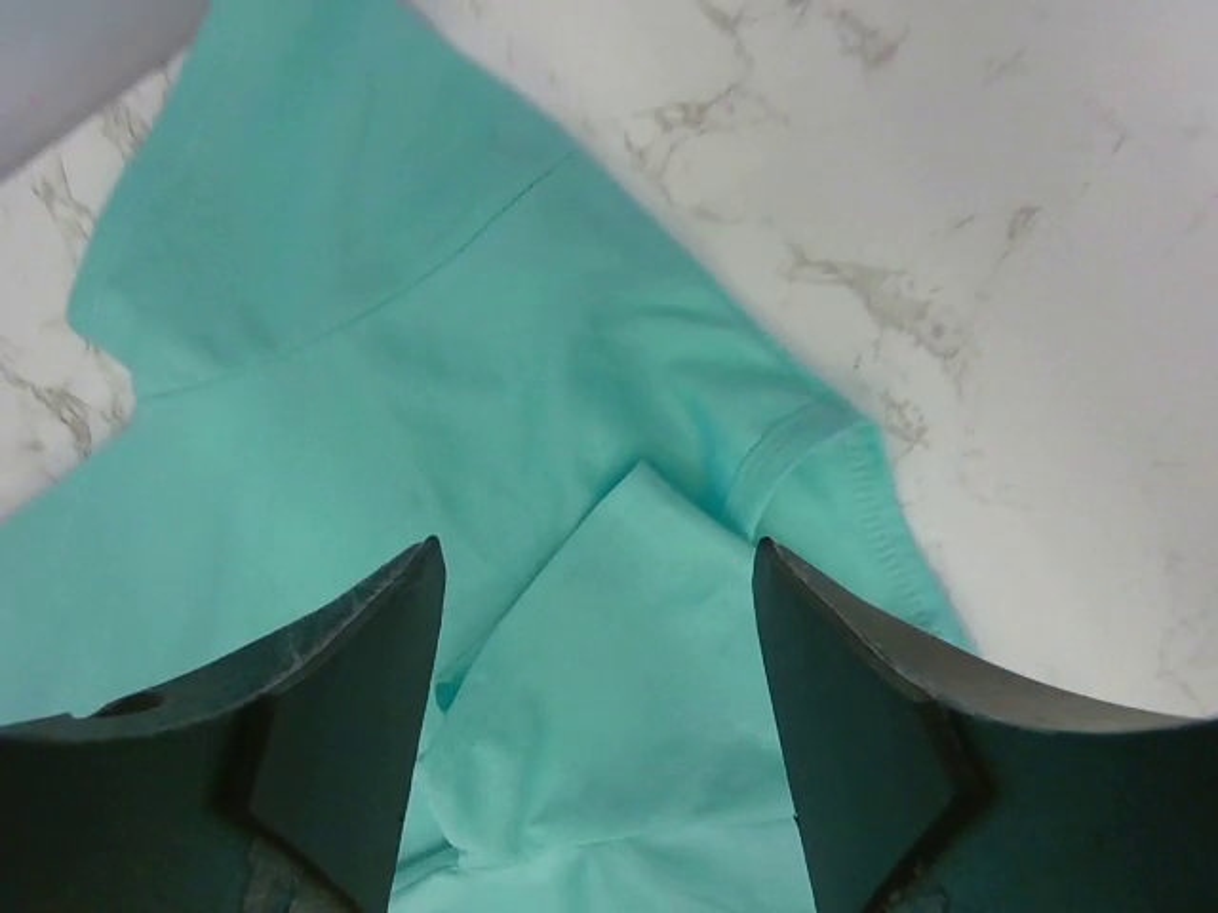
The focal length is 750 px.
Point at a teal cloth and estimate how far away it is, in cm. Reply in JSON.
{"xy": [400, 324], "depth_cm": 26.7}
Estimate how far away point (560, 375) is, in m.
0.264
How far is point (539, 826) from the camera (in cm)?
28.7
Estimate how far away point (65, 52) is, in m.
0.248
